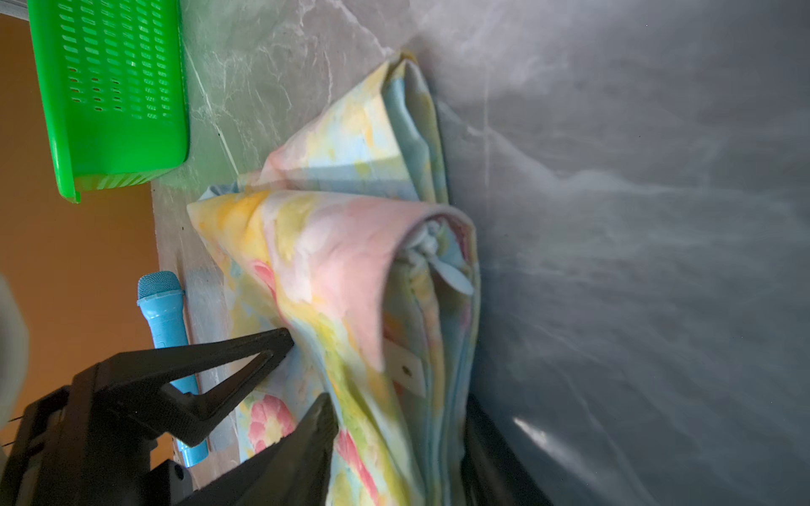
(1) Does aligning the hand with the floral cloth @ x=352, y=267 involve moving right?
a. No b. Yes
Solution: a. No
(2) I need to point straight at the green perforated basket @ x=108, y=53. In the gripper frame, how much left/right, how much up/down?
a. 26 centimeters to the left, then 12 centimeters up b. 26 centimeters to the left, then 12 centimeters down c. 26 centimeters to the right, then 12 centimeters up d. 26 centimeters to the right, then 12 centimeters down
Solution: a. 26 centimeters to the left, then 12 centimeters up
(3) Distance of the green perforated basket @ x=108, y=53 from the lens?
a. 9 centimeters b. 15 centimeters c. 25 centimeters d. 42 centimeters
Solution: c. 25 centimeters
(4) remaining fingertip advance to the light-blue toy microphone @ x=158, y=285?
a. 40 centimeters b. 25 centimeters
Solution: b. 25 centimeters
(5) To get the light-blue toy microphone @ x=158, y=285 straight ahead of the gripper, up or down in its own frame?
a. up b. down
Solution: b. down
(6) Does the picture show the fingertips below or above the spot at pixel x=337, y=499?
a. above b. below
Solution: a. above
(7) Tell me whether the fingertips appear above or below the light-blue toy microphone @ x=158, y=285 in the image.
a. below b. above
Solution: a. below
